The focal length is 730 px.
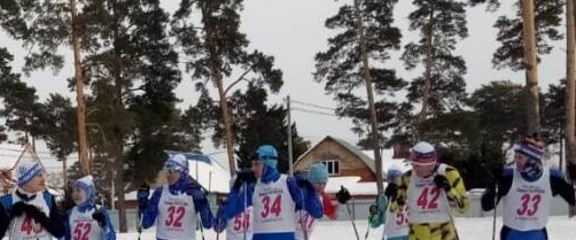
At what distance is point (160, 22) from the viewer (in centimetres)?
3015

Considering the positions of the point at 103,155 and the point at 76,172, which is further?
the point at 76,172

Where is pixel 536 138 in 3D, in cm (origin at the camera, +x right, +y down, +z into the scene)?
(209, 18, 680)

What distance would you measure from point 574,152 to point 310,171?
13166 millimetres

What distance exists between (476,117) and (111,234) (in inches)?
993

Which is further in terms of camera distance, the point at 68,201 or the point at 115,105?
the point at 115,105

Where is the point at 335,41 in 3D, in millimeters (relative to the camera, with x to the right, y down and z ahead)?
(1899, -3291, 32568)

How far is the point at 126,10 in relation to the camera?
28.8 m

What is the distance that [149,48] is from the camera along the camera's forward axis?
2936 centimetres

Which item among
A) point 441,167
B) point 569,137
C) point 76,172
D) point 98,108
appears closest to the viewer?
point 441,167

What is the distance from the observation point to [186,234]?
627 centimetres

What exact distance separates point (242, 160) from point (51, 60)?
19.8 meters

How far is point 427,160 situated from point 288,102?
2808 cm

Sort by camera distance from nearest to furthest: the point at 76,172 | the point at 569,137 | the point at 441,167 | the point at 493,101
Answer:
the point at 441,167, the point at 569,137, the point at 76,172, the point at 493,101

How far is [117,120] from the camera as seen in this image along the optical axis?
84.9 feet

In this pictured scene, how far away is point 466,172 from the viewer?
39.7 metres

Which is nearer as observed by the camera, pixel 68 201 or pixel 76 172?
pixel 68 201

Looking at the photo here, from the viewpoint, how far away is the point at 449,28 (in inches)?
1344

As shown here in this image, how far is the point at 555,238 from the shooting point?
17824mm

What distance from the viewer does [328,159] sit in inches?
2086

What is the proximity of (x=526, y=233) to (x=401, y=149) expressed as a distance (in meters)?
40.7

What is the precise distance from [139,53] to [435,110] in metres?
13.4

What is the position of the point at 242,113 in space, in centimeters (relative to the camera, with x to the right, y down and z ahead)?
(-200, -30, 3190)
